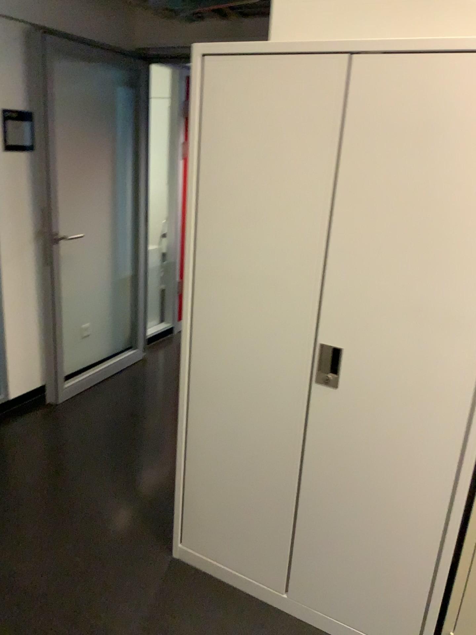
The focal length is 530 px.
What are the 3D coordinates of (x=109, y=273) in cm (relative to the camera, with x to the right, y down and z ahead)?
(-90, -26, 372)

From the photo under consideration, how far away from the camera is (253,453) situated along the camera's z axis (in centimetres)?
186

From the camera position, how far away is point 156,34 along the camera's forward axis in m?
3.45

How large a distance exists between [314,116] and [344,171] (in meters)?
0.17

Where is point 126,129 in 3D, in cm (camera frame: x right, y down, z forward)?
(-75, -122, 356)

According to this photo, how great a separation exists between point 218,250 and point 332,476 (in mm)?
825

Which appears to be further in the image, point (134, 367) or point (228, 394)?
point (134, 367)

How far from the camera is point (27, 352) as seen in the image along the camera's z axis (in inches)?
126

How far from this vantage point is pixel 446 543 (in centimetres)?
157

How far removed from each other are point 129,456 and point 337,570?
1.32 m

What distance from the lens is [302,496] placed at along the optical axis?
5.90ft

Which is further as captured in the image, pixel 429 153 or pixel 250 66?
pixel 250 66

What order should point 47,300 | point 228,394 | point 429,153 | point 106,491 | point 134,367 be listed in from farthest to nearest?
point 134,367 → point 47,300 → point 106,491 → point 228,394 → point 429,153

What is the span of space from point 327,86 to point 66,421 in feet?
7.76

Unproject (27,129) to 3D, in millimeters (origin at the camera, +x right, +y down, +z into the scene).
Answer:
(-1126, -974, 2838)

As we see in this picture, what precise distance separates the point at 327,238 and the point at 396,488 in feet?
2.59

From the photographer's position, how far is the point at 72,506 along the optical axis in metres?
2.36

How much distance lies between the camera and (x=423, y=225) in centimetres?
140

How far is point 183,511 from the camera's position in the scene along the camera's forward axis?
2123 millimetres

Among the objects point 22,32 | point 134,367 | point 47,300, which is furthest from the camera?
point 134,367

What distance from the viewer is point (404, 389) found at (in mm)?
1526

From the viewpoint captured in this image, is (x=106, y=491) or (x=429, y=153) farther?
(x=106, y=491)

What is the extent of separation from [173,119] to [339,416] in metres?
3.24
